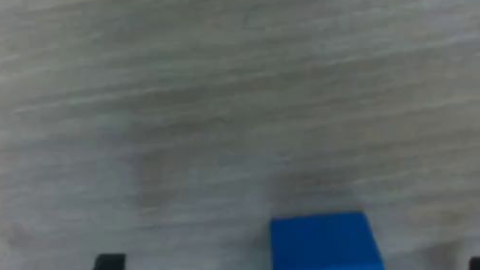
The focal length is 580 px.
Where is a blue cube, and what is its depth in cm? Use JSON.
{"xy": [321, 252], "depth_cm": 14.2}
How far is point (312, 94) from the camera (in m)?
0.15
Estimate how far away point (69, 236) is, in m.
0.17
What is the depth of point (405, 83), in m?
0.15
